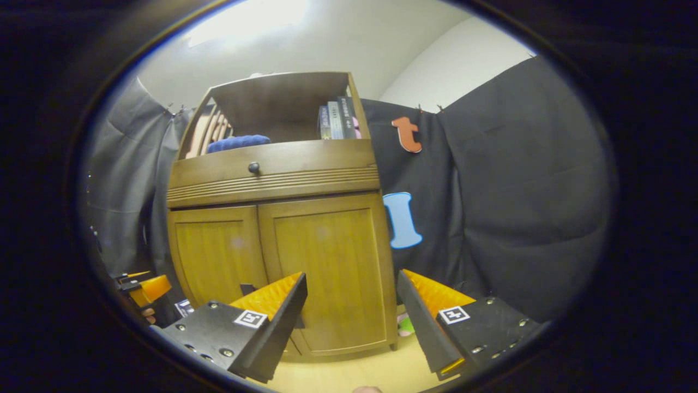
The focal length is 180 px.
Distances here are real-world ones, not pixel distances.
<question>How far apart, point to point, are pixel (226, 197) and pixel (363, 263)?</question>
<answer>around 34.4 centimeters</answer>
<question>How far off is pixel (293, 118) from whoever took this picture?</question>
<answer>around 76.2 centimeters</answer>
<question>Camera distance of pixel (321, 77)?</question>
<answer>around 54.5 centimeters</answer>
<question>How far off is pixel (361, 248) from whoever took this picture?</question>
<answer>around 35.9 centimeters</answer>
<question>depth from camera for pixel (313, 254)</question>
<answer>around 33.7 centimeters</answer>
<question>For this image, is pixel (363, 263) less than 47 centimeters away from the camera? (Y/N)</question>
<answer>Y</answer>
